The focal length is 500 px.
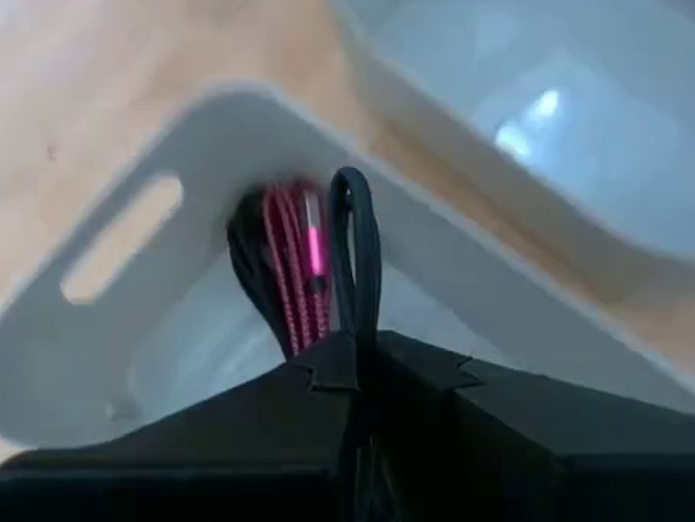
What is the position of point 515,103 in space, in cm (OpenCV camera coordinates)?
(8.1, -7.6, 24.5)

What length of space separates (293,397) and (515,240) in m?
0.185

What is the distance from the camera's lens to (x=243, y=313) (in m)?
0.231

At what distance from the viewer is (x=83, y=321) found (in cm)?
18.4

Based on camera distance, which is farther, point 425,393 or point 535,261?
point 535,261

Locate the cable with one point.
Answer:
[349,183]

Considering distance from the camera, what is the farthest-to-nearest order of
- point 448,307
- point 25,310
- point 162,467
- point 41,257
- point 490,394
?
point 41,257, point 448,307, point 25,310, point 490,394, point 162,467

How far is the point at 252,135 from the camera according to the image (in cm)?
18.5

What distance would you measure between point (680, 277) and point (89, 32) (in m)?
0.335

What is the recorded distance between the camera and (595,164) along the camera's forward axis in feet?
0.762

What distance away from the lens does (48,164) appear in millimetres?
266

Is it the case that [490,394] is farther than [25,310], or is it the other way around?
[25,310]

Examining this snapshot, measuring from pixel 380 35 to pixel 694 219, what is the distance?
170mm

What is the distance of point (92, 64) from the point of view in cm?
28.0

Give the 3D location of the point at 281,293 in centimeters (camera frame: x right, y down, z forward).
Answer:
(-2.7, 1.3, 19.6)

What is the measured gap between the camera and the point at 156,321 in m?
0.229

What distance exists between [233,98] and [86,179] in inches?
5.44

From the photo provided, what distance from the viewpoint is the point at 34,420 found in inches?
6.78
